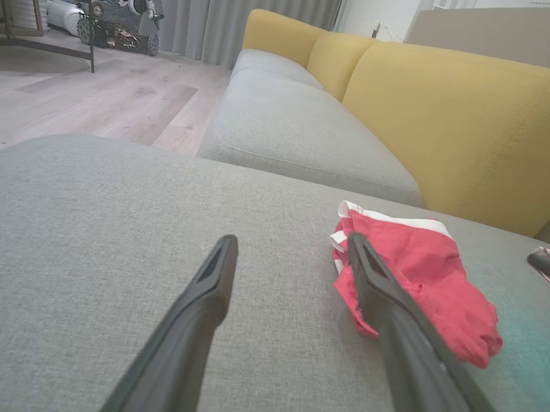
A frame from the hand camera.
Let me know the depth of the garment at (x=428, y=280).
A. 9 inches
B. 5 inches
A. 9 inches

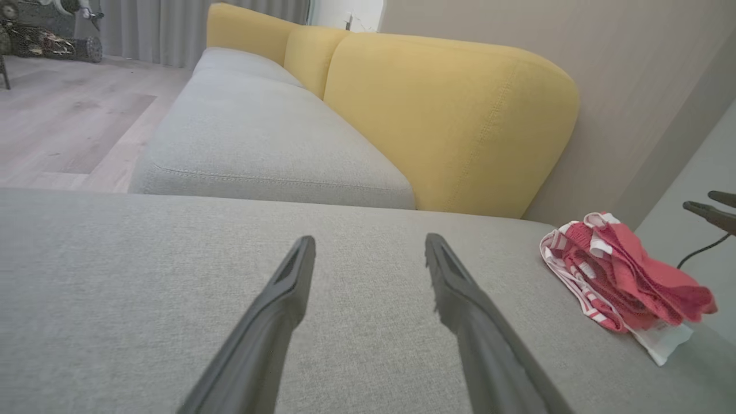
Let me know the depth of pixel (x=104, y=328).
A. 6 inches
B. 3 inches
A. 6 inches

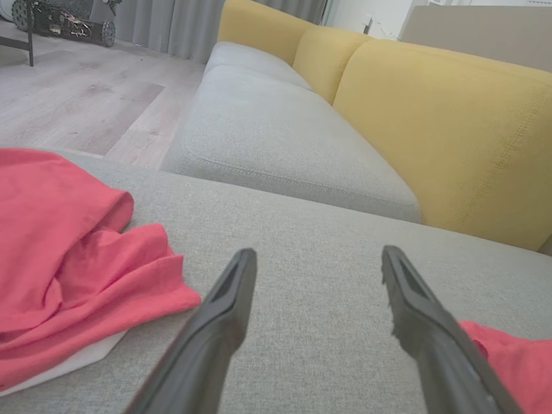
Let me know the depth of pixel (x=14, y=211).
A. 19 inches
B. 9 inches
B. 9 inches

